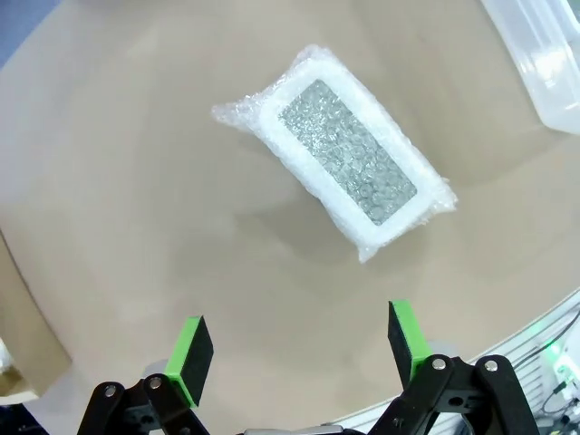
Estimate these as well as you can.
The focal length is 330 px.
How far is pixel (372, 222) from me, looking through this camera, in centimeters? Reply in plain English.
The distance between the lens and pixel (372, 222) is 23.5 centimeters.

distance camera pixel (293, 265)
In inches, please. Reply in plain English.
The estimated depth of pixel (293, 265) from the camera is 11.9 inches.

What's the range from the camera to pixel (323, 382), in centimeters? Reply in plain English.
From the lens, pixel (323, 382) is about 33.4 centimeters away.

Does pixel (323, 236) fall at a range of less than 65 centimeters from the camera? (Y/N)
Y.

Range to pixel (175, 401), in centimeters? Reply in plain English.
In this image, the depth of pixel (175, 401) is roughly 8.8 centimeters.

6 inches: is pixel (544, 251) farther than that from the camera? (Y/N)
Y.

